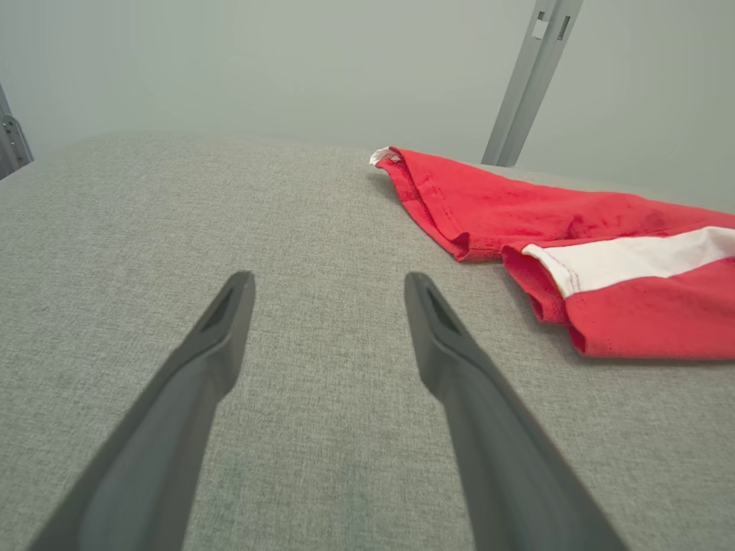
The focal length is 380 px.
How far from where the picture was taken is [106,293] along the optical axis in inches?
7.25

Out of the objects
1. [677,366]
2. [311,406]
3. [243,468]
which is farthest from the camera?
[677,366]

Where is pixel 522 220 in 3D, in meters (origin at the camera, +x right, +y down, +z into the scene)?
(0.105, -0.038, 0.269)

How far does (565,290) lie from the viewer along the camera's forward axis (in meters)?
0.205

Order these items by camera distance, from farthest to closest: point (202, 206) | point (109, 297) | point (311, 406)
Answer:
1. point (202, 206)
2. point (109, 297)
3. point (311, 406)

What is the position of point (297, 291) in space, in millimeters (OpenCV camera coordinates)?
(-39, 10, 207)

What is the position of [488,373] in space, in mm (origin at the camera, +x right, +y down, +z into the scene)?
(24, 20, 79)

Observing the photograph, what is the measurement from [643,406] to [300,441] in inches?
6.36

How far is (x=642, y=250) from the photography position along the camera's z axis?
0.241m

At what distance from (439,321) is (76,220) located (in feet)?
0.833

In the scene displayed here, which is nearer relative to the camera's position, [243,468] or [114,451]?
[114,451]

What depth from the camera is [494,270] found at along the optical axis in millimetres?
248

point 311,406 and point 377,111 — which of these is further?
point 377,111

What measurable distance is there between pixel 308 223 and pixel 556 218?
167 millimetres

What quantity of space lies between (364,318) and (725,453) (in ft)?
0.564

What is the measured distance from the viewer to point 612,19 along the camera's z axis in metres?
0.565

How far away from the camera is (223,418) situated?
5.89 inches

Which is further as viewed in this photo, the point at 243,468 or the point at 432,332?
the point at 243,468

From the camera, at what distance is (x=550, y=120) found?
0.664 m

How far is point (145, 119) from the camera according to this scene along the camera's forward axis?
614 millimetres

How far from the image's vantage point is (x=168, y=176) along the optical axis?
0.280 meters

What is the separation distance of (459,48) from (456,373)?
63.3 cm

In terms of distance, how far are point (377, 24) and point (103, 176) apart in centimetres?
46.7
